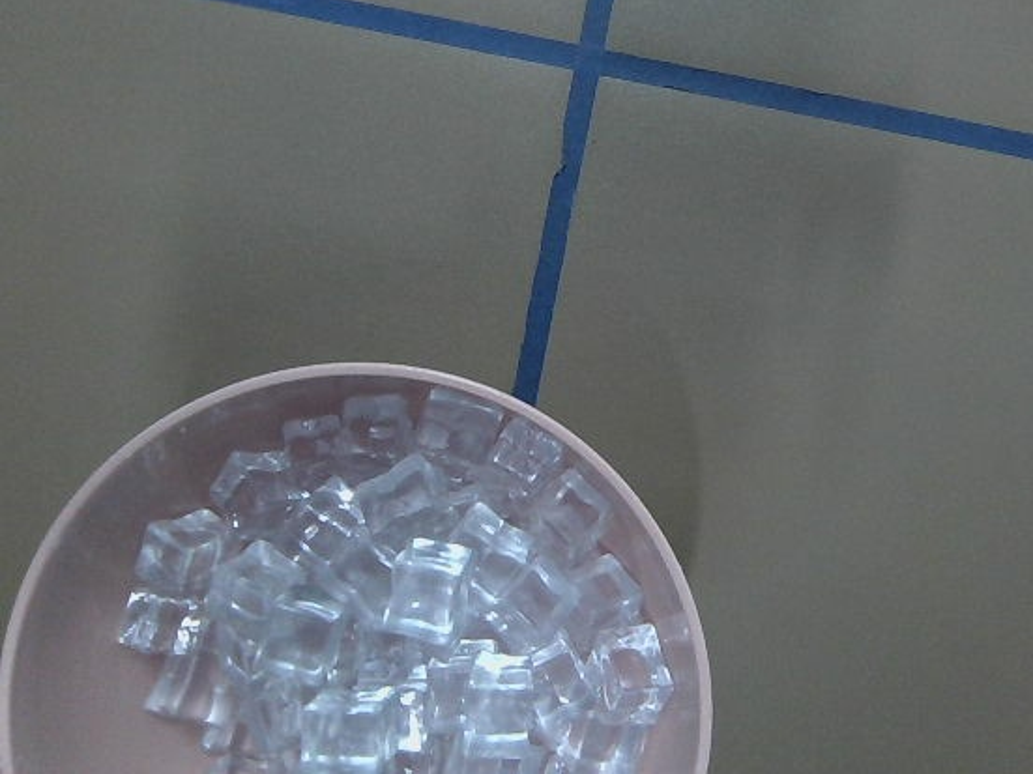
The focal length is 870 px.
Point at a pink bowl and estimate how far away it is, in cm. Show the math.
Position in the image: (133, 483)
Edges: (30, 569), (680, 569)
Apparent size = 680 - 30 = 650 px
Real size ≈ 18.4 cm
Depth = focal length × real size / apparent size = 870 × 18.4 / 650 = 24.6 cm
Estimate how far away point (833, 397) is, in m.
0.35
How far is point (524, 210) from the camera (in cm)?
34.1
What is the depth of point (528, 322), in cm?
34.2
